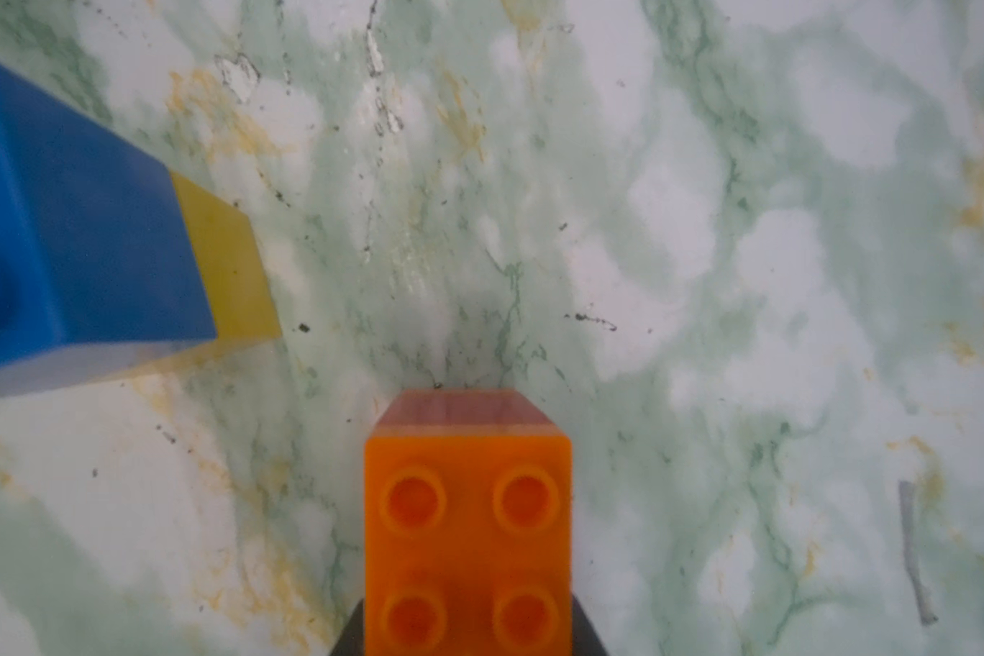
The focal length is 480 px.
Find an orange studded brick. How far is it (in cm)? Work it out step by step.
Location: (466, 459)
Edges: (365, 590), (570, 590)
Apparent span = 570 − 365 = 205 px
Real span ≈ 3.0 cm
Depth = focal length × real span ÷ apparent span = 480 × 3.0 ÷ 205 = 7.0 cm
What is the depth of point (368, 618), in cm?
7.1
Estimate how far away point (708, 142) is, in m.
0.13
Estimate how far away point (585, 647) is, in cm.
7.7
